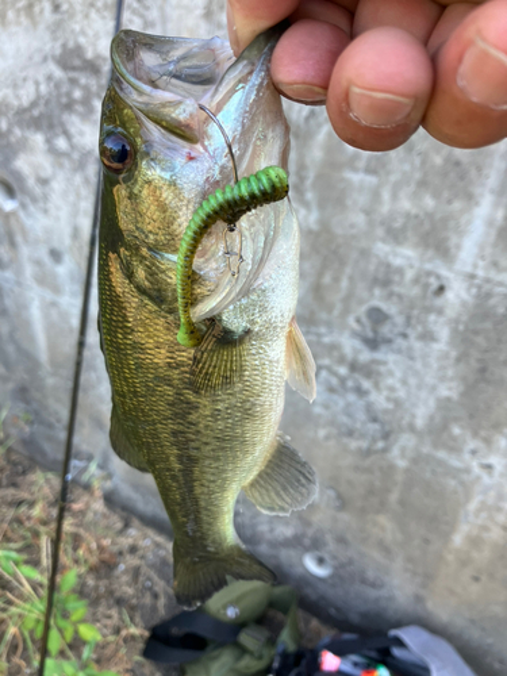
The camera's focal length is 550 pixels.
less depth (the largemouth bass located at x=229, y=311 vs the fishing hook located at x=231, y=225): the fishing hook
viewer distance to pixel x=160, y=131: 15.0 cm
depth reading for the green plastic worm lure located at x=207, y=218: 11.7 cm
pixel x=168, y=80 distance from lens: 15.1 cm
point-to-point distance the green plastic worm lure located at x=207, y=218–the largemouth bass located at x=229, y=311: 5.8 cm
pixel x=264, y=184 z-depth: 10.9 cm
